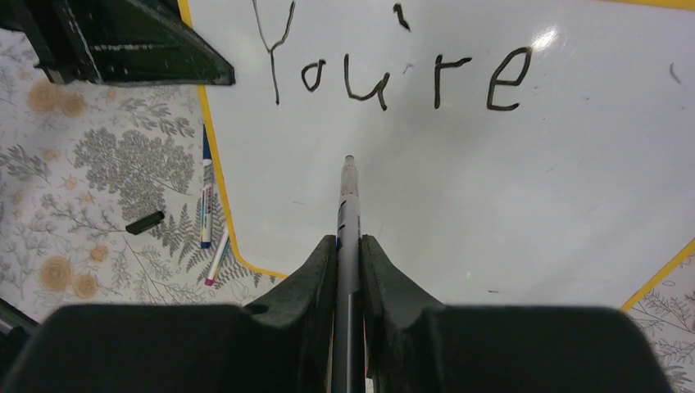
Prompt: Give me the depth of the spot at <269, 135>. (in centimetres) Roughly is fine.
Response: Depth: 25 centimetres.

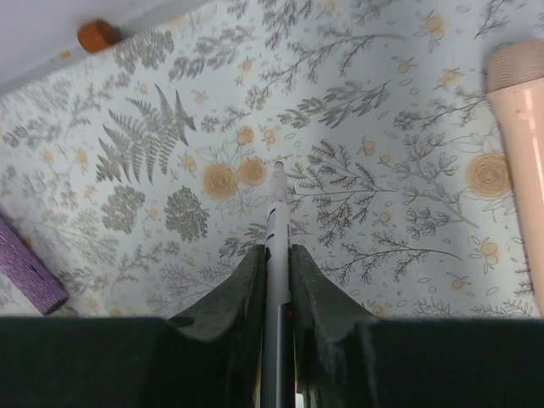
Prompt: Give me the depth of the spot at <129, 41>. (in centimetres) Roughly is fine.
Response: Depth: 42 centimetres.

